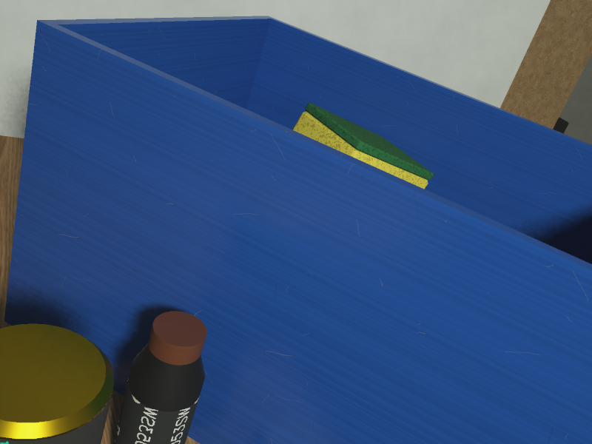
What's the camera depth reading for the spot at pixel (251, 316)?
around 0.350 m
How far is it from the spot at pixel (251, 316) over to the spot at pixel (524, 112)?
around 1.364 m
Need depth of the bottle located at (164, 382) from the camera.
around 0.329 m
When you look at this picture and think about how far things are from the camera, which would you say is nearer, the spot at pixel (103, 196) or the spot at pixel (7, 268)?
the spot at pixel (103, 196)
